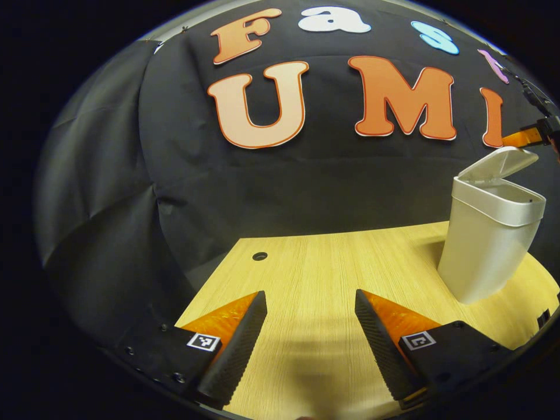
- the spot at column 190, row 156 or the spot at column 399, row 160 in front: the spot at column 399, row 160
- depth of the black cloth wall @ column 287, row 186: 0.588 m
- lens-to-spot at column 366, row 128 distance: 0.446 m
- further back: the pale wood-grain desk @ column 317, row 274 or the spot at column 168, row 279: the spot at column 168, row 279
